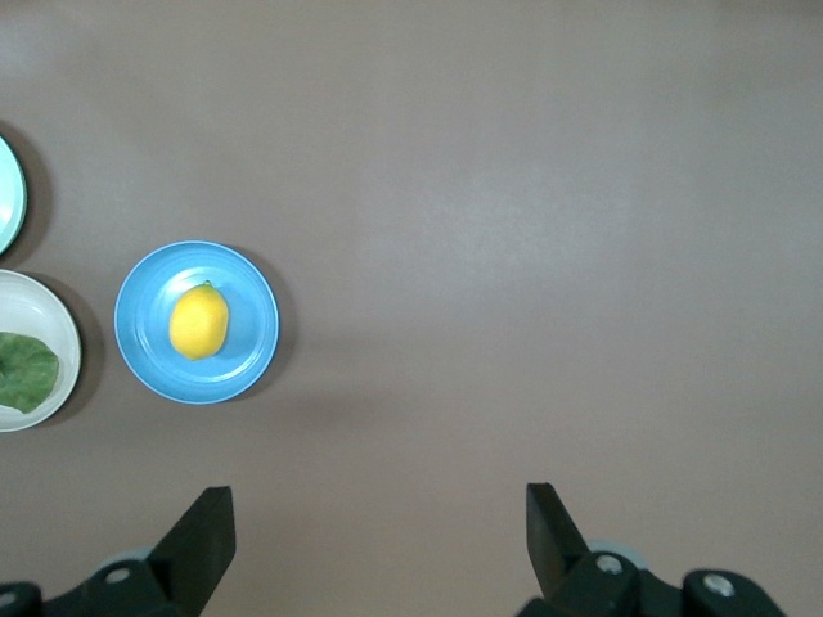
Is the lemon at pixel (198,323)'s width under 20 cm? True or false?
True
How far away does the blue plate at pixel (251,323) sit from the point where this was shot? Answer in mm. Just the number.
618
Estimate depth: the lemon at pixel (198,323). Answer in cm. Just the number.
56.2
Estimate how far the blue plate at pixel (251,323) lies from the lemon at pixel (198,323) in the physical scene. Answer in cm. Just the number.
7.0
